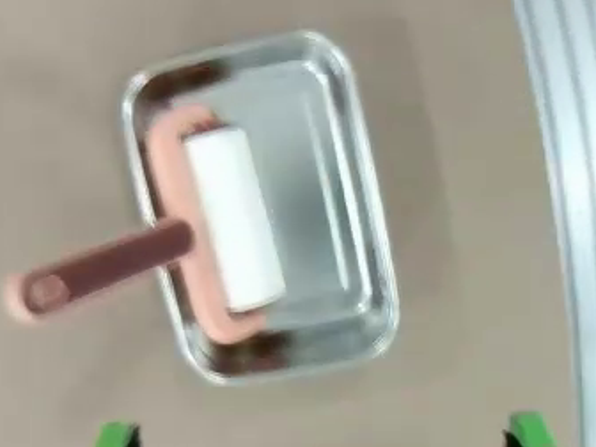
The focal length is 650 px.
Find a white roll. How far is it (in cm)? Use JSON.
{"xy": [219, 155], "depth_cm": 35.6}
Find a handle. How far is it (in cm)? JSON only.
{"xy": [38, 293], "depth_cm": 27.0}
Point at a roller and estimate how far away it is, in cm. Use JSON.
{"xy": [211, 235], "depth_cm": 35.8}
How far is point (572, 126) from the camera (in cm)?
53.8
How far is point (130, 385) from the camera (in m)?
0.427
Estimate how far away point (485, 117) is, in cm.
39.3
